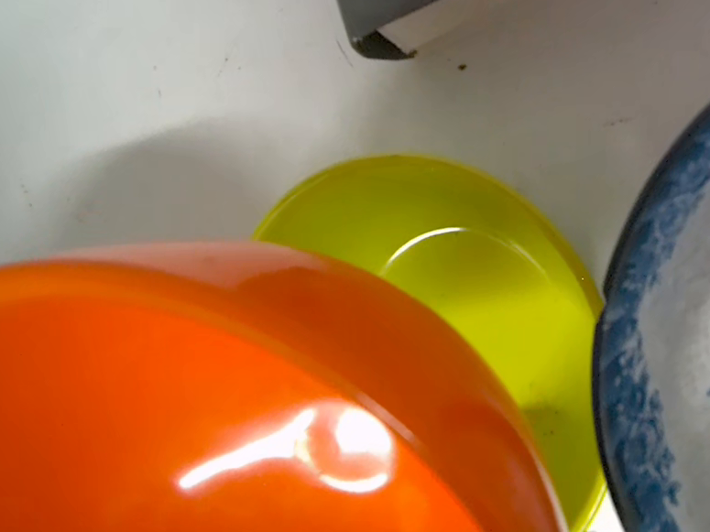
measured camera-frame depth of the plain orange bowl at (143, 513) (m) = 0.136
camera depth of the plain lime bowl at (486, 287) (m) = 0.190
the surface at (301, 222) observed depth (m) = 0.181
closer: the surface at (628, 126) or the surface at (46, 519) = surface at (46, 519)
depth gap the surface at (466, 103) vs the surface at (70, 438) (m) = 0.071
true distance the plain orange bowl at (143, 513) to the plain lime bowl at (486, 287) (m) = 0.101
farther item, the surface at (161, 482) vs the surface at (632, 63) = surface at (632, 63)
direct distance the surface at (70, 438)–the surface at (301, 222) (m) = 0.074
